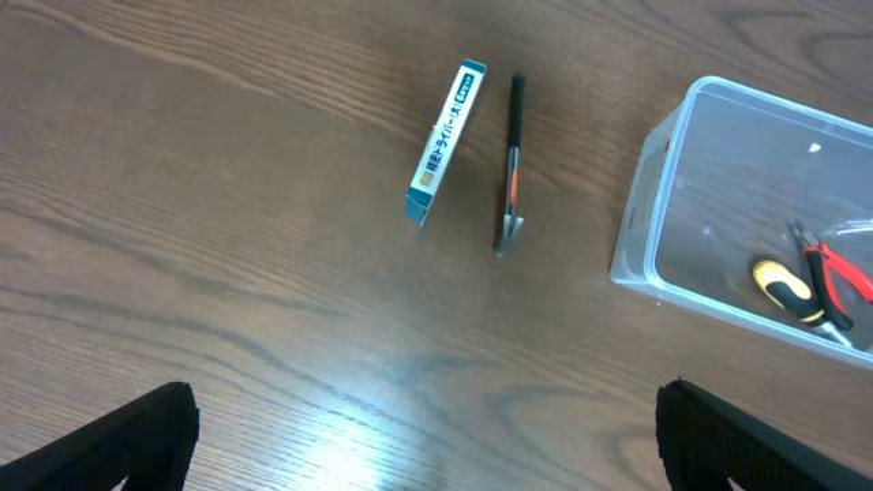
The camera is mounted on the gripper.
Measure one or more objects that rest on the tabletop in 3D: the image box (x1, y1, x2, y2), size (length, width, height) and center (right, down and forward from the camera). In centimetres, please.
- black pen: [495, 75, 525, 255]; [18.6, 1.8, 6.2]; [7.4, -8.5, 41.5] cm

